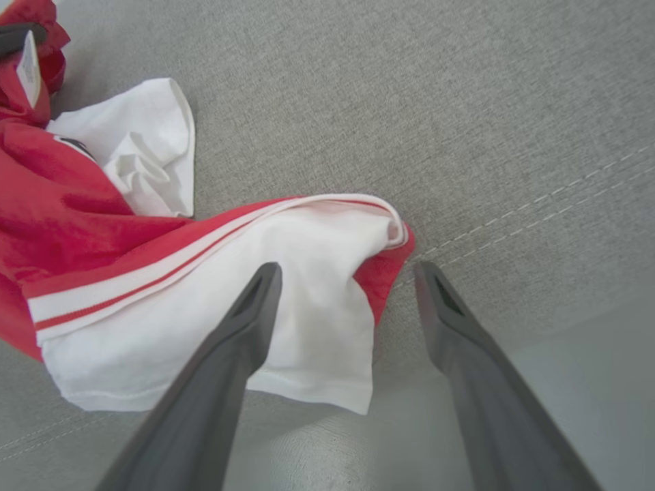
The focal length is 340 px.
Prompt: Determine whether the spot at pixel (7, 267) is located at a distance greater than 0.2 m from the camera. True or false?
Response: False.

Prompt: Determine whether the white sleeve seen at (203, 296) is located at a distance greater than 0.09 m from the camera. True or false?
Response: True.

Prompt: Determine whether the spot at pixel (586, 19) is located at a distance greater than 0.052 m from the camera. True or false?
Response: True.

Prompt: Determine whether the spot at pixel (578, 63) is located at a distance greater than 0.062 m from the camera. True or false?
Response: True.

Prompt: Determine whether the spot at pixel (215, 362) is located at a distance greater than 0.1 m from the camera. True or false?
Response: False.

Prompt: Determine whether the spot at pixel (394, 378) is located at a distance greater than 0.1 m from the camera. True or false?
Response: True.

